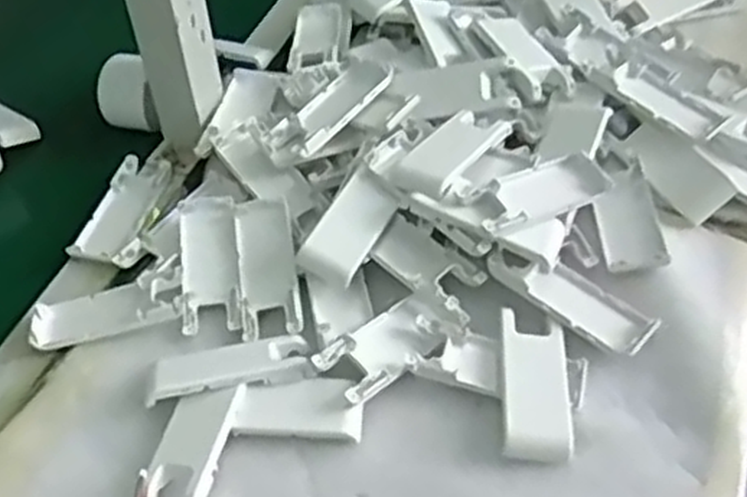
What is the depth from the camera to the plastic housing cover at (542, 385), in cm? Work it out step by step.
Edge pixels: (511, 309), (517, 460)
Real size parallel to the image plane ≈ 9.2 cm
Size in pixels = √((517 − 511)² + (460 − 309)²) = 151 px
Focal length ≈ 870 px
Distance = focal length × real size / size in pixels = 870 × 9.2 / 151 = 53.0 cm
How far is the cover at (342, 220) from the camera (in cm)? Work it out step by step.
Edge pixels: (377, 177), (307, 283)
Real size parallel to the image plane ≈ 8.5 cm
Size in pixels = √((377 − 307)² + (283 − 177)²) = 127 px
Distance = focal length × real size / size in pixels = 870 × 8.5 / 127 = 58.2 cm
